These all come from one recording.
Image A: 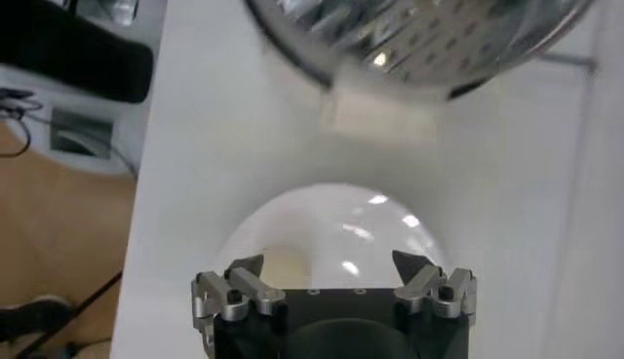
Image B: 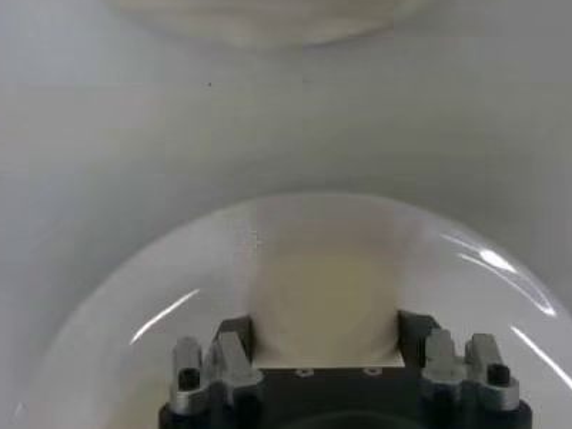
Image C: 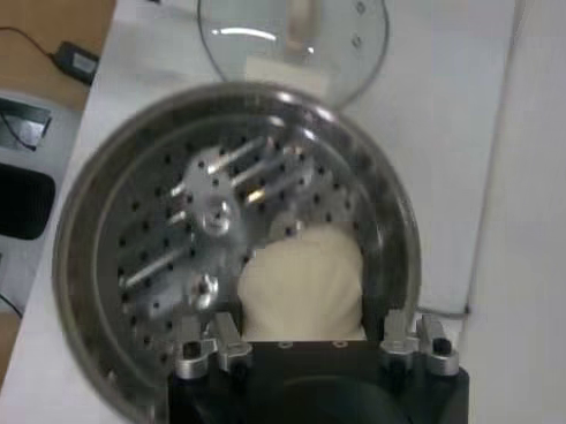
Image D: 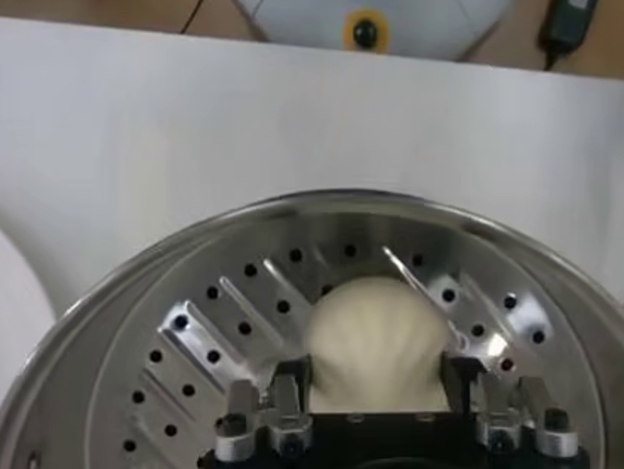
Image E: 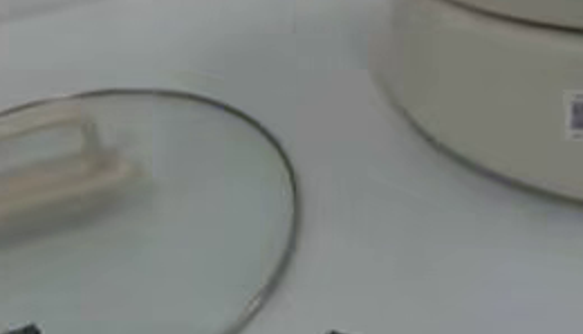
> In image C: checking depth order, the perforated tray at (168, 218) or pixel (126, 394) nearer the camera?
pixel (126, 394)
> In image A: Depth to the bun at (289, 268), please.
416 mm
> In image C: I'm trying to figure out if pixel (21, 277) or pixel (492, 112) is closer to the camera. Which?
pixel (492, 112)
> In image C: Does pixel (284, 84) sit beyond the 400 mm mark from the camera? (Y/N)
Y
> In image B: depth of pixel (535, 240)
253 mm
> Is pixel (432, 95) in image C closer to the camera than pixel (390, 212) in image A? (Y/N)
N
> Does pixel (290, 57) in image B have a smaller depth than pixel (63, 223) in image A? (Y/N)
Y
